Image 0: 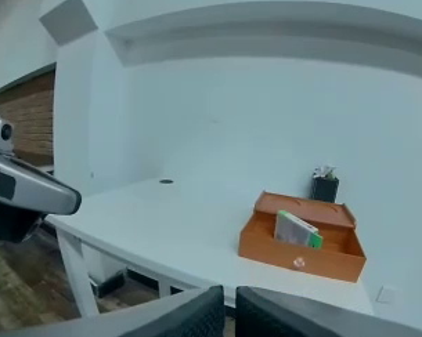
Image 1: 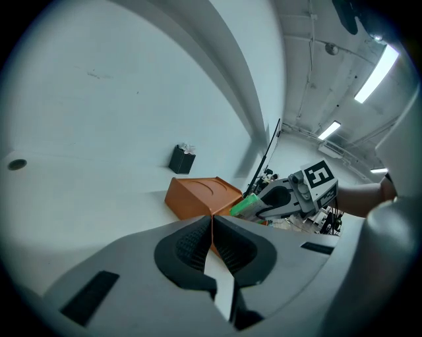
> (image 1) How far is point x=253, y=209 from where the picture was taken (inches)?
It's 8.4 inches away.
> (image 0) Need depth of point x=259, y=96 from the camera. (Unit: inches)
I'd say 36.9 inches.
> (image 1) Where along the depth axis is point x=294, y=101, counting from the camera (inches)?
The camera is 91.7 inches from point x=294, y=101.
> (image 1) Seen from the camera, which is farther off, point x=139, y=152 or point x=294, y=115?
Point x=294, y=115 is the farther one.
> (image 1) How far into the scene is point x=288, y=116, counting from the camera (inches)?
That's 127.4 inches.
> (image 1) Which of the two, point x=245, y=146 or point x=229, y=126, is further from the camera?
Point x=245, y=146, by depth.
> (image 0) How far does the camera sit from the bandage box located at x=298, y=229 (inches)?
17.5 inches from the camera.
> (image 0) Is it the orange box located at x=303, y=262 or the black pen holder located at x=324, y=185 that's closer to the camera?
The orange box.
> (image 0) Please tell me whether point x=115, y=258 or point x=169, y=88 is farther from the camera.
Point x=169, y=88 is farther.
